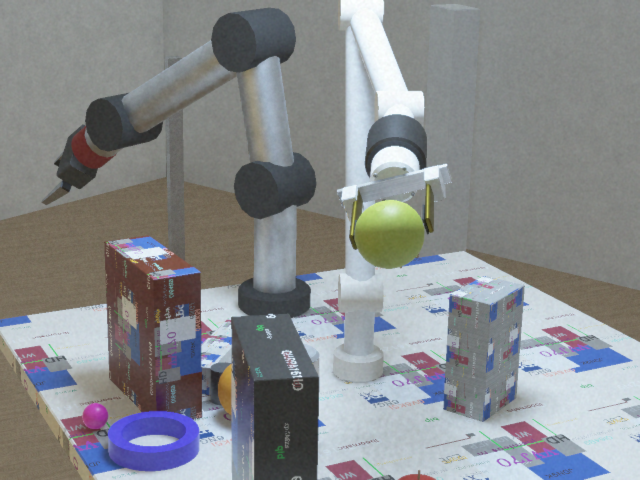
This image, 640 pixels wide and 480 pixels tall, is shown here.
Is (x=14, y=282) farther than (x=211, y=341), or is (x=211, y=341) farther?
(x=14, y=282)

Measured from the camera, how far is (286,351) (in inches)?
46.26

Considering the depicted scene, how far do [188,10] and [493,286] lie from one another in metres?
4.487

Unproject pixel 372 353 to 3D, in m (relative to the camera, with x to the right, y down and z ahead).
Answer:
(0.071, 0.153, 1.622)

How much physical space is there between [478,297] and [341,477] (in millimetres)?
287

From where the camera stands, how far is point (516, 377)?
1.563 meters

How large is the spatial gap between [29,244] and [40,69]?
2.779ft

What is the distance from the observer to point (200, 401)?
4.907 ft

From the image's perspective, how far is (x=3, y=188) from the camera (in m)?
5.330

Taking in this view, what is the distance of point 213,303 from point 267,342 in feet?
2.310

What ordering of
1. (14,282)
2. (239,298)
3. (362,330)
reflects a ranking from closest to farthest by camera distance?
(362,330), (239,298), (14,282)

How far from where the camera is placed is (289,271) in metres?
1.837

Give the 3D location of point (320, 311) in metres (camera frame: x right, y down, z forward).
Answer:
(0.001, 0.111, 1.866)

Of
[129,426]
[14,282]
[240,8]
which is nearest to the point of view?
[129,426]

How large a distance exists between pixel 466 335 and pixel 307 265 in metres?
3.356

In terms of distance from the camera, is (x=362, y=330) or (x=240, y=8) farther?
(x=240, y=8)

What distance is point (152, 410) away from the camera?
58.24 inches

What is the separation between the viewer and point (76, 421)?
1.488 metres

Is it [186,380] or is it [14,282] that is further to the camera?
[14,282]

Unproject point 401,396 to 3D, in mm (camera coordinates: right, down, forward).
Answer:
(107, 205, 1576)

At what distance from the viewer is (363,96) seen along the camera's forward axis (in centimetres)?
158.9

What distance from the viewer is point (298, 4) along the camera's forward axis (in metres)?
5.347

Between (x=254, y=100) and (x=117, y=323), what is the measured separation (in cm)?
41.4
